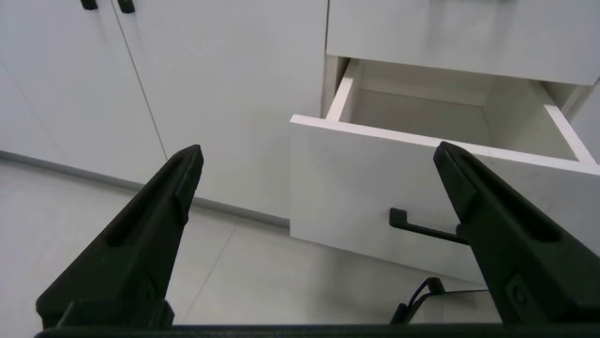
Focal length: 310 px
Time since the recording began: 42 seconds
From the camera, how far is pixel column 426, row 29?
The camera depth at pixel column 426, row 29 is 17.0 inches.
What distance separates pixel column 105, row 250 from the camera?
As far as I can tell, pixel column 105, row 250 is 3.0 inches from the camera.
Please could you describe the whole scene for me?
The view looks down at a row of white cabinets standing on a pale floor. A drawer on the right is pulled out and looks empty inside. Two dark gripper fingers reach in from the left and right edges of the picture.
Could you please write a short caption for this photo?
A dark gripper is in front of white cabinets with a lower drawer pulled open.
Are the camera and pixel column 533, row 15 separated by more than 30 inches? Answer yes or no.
No.
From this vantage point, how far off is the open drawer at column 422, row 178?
As far as I can tell, the open drawer at column 422, row 178 is 13.4 inches from the camera.
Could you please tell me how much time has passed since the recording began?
42 seconds
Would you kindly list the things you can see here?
I can see white cabinet fronts, an open drawer with a dark handle, a pale floor, a thin black item near the bottom, and dark gripper fingers.
